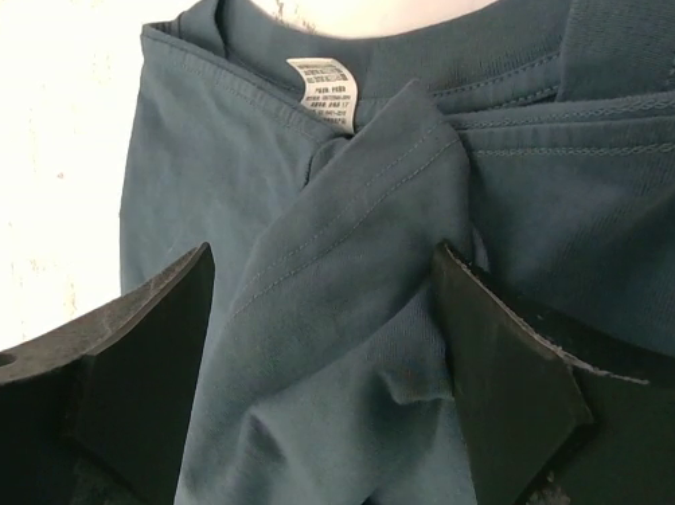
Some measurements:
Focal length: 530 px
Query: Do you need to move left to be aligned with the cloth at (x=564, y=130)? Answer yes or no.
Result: no
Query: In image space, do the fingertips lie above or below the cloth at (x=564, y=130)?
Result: below
